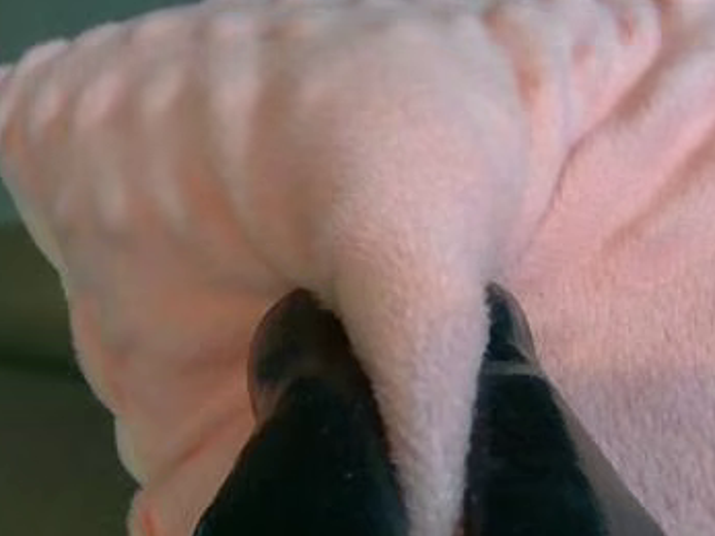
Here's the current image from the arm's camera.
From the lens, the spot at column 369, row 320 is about 2.8in away.
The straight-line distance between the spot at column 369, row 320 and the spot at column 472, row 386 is 0.4in.
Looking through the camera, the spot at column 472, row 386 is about 2.7in away.
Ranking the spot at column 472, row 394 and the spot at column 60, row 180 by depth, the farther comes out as the spot at column 60, row 180.
